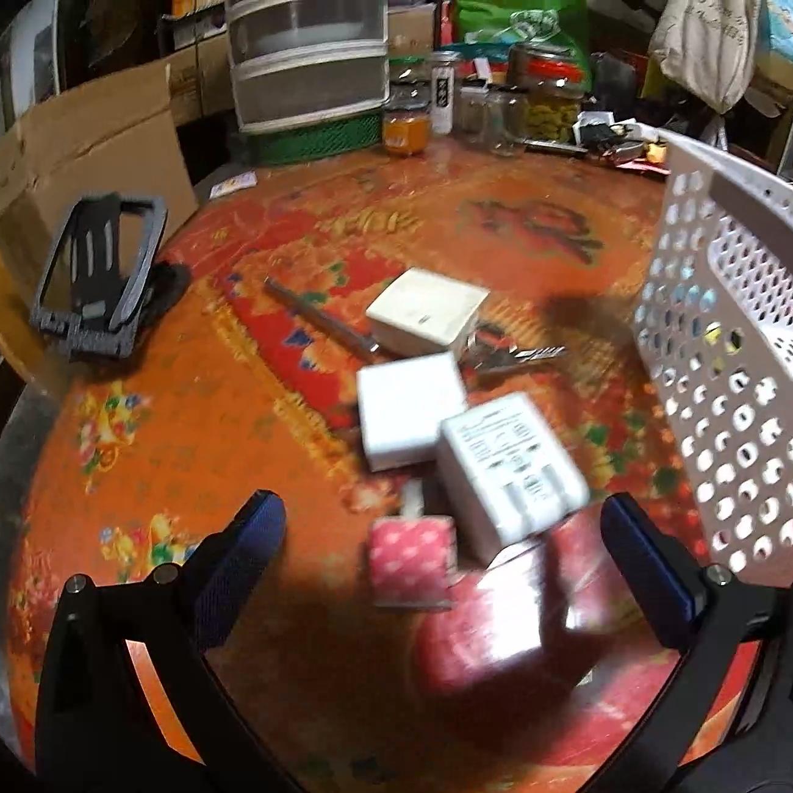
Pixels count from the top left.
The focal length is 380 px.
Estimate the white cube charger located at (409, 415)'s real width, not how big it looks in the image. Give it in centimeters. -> About 4.2 centimeters across.
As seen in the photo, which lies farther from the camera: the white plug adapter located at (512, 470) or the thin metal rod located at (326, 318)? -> The thin metal rod sits farther back.
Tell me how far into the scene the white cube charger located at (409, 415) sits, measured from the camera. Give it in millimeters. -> It's about 143 millimeters away.
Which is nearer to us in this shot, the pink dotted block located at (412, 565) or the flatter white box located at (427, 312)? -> The closer one is the pink dotted block.
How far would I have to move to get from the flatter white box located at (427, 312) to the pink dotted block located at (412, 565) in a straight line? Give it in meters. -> I'd say 0.120 meters.
